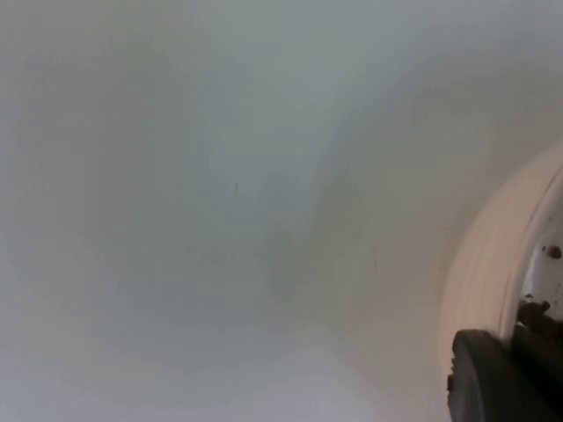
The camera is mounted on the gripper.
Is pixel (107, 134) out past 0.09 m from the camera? Yes
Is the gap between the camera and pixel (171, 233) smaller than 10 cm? No
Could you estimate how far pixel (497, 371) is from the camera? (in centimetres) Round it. 10 cm
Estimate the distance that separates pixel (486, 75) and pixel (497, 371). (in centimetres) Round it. 13 cm
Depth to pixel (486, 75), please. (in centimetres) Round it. 20 cm
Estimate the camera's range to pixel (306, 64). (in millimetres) 188 mm
